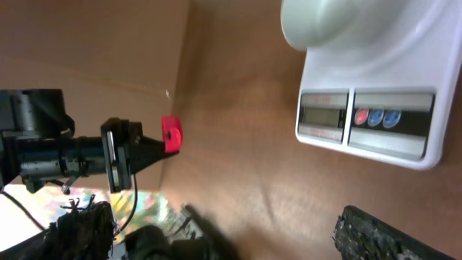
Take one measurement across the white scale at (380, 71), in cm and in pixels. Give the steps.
True span ~ 14.9 cm
Opposite edges: (301, 84), (455, 84)
Span in pixels = 455 - 301 = 154 px
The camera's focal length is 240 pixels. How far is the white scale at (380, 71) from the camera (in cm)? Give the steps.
Distance from the camera = focal length * true span / span in pixels = 240 * 14.9 / 154 = 23.2 cm
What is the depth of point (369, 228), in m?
0.075
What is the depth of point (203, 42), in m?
0.734
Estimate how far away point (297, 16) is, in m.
0.257
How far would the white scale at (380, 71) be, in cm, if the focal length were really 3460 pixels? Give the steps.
Distance from the camera = focal length * true span / span in pixels = 3460 * 14.9 / 154 = 334.8 cm
